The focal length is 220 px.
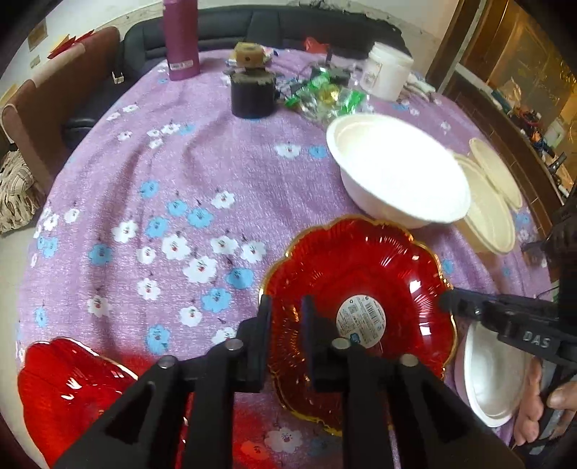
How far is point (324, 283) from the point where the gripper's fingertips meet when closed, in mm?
40

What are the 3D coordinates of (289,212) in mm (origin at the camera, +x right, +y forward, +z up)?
(2, 192, 27)

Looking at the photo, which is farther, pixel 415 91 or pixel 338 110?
pixel 415 91

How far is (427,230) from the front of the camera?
0.206 m

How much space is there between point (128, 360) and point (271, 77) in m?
0.321

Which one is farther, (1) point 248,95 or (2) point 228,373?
(1) point 248,95

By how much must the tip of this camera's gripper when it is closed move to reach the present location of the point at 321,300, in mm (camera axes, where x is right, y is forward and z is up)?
(25, 27, -7)

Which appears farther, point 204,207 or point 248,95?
point 248,95

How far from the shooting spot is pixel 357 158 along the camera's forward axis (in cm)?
21.2

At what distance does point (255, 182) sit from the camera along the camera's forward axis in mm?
201

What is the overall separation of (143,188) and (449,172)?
1.041 feet

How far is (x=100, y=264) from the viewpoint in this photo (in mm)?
137

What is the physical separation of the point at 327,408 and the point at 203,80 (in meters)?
0.464

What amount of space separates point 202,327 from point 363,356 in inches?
4.54

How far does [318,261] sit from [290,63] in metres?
0.419

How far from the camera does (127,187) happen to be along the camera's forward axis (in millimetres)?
177

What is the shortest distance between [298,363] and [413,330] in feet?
0.339

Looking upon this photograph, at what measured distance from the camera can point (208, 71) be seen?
0.313 meters

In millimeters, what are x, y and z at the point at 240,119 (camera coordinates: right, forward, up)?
(-60, 246, 157)

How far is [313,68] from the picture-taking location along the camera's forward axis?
25.1cm

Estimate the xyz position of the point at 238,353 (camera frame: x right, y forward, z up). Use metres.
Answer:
(-0.019, 0.077, -0.043)

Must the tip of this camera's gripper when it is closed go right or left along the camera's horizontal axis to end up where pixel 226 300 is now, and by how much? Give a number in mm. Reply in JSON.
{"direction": "left", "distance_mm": 44}

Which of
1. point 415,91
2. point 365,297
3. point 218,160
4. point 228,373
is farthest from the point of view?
point 415,91

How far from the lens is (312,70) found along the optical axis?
0.834ft

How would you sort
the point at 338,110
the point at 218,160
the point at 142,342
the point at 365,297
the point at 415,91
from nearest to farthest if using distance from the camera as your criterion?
1. the point at 142,342
2. the point at 365,297
3. the point at 218,160
4. the point at 338,110
5. the point at 415,91

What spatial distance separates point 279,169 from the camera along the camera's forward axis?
0.212 metres

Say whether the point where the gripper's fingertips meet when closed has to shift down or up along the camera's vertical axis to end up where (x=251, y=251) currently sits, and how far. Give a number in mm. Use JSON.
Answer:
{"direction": "up", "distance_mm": 28}
